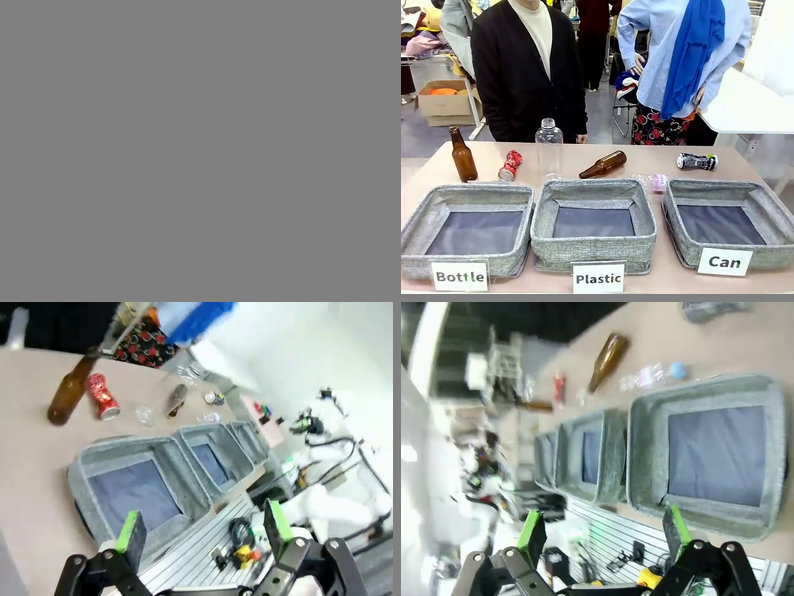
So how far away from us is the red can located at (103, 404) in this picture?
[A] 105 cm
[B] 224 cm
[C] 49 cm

C

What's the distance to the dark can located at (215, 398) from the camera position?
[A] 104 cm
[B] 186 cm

A

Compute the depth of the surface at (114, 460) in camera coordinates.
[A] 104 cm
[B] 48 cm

B

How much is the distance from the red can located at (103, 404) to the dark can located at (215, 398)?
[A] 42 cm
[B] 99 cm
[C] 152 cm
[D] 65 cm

D

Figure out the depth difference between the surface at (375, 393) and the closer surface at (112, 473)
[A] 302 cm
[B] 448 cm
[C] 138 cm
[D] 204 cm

D

